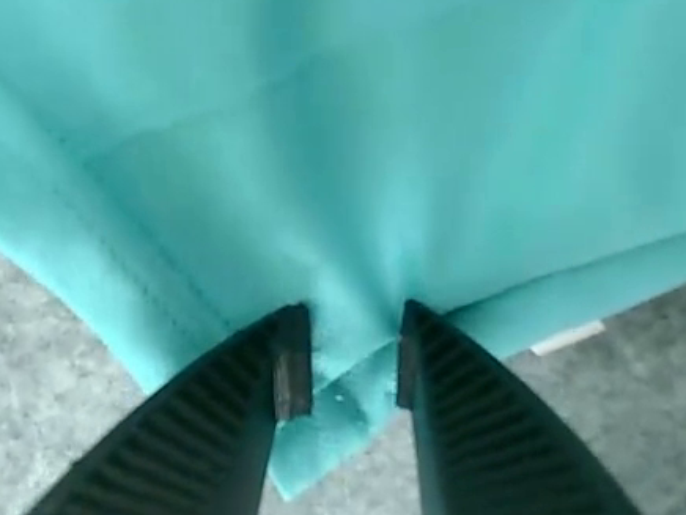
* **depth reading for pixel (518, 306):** 13.2 cm.
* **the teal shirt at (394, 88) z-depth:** 11.9 cm.
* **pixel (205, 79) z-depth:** 11.6 cm.
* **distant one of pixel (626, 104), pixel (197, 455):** Pixel (626, 104).
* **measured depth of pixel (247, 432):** 10.4 cm.
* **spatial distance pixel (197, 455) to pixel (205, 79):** 5.9 cm.
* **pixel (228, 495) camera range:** 9.4 cm.
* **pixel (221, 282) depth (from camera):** 13.0 cm.
